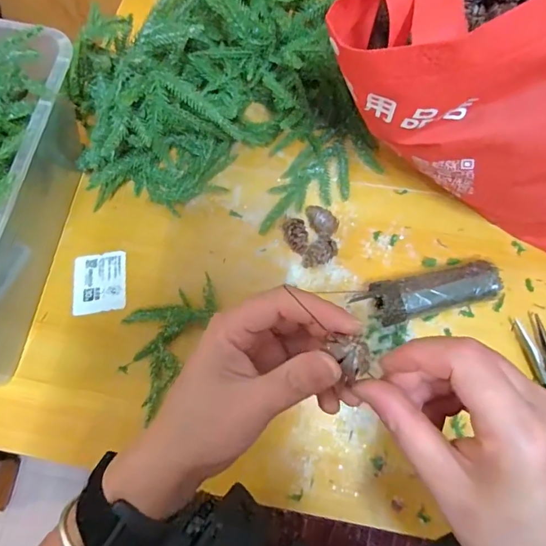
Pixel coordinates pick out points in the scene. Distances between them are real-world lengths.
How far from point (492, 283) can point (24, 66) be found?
0.42m

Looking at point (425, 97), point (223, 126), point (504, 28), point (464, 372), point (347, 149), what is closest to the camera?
point (464, 372)

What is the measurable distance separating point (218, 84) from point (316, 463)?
1.131ft

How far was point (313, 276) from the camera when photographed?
1.353 ft

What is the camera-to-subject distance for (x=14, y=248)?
399mm

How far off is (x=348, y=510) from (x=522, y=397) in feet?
0.73

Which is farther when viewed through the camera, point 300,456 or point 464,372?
point 300,456

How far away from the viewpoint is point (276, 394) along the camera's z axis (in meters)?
0.21

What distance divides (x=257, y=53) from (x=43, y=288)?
309 mm

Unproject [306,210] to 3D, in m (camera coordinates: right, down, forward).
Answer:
(0.033, -0.063, 0.431)

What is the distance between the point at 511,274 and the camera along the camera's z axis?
1.318 ft

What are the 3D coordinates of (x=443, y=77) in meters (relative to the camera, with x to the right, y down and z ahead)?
(0.101, -0.116, 0.253)

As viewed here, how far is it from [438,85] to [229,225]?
23.8 centimetres

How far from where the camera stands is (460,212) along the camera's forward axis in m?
0.43

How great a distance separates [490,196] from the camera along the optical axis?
0.37 meters

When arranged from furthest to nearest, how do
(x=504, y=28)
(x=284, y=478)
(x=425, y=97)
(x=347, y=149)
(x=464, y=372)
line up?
(x=347, y=149)
(x=284, y=478)
(x=425, y=97)
(x=504, y=28)
(x=464, y=372)

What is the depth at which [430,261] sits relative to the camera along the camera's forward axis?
0.41 m

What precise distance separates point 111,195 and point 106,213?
2.0cm

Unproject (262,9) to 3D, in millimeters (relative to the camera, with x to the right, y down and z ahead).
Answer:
(-10, -262, 425)

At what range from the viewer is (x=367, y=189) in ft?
1.44

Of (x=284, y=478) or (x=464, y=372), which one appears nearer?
(x=464, y=372)

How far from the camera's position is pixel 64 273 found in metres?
0.43

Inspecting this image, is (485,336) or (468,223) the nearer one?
(485,336)
